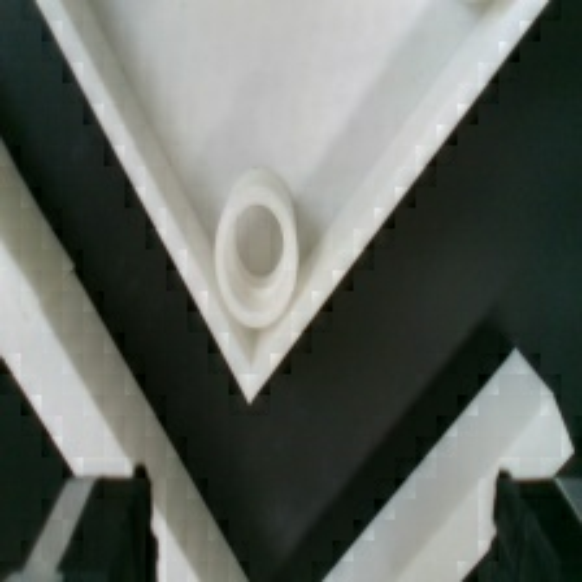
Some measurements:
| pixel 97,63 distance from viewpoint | 15 cm. |
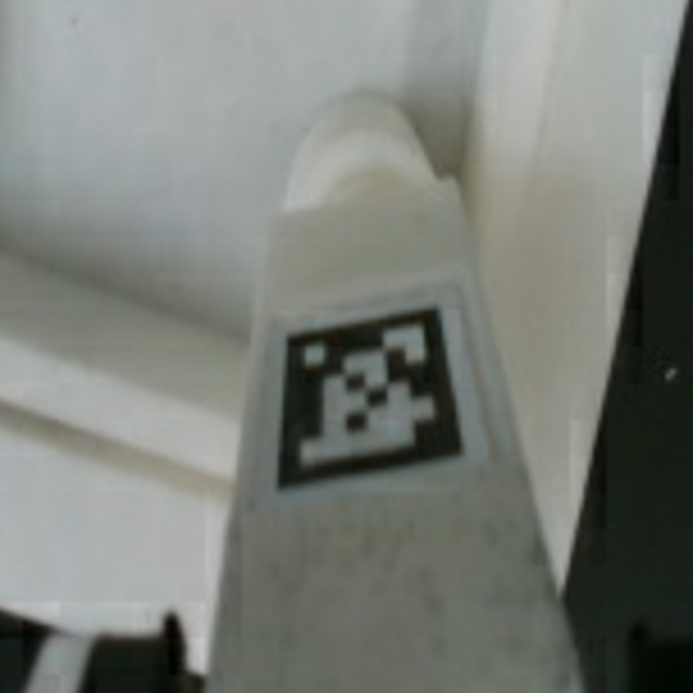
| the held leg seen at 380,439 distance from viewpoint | 8 cm. |
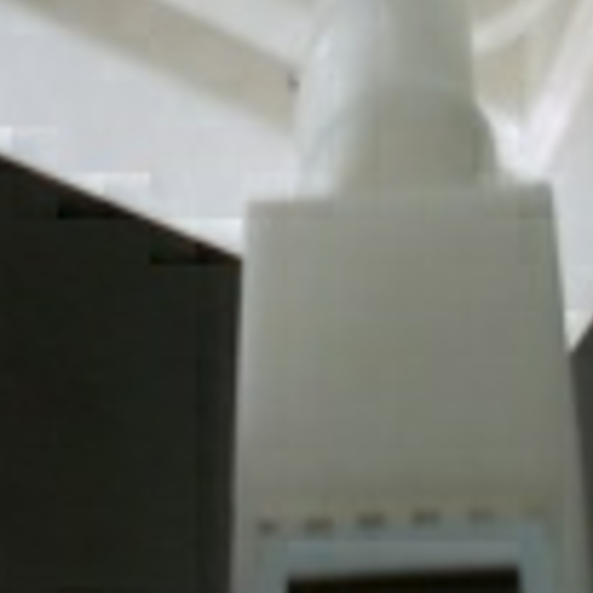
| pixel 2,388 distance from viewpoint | 22 cm. |
